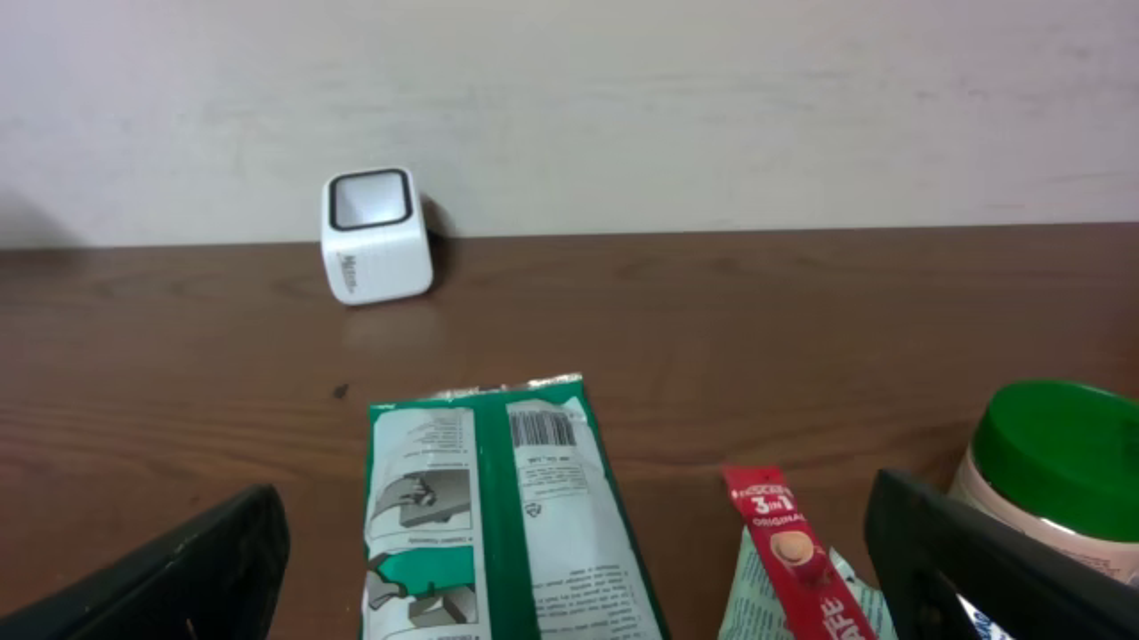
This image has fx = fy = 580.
### Within the frame, could more equal-width items be lined up side by side to the left of the green-lidded jar than to its right?
yes

### Rotate the picture so its left edge becomes the top. Is the green-lidded jar now above or below the red sachet at <821, 605>?
below

### Pulling a string tight with the white barcode scanner as the anchor and the red sachet at <821, 605> as the far end, which way does it stretch in the image, right or left?
right

### If objects in the photo were listed from top to bottom, which of the green-lidded jar or the white barcode scanner would come earlier?
the white barcode scanner

### Judging sizes from this photo as if everything were the same distance away, would you underestimate or overestimate the size of the green-lidded jar relative to the white barcode scanner?
overestimate

### Would the red sachet at <821, 605> have a bigger row number than the green-lidded jar in an image array where row 0 is the top?
yes

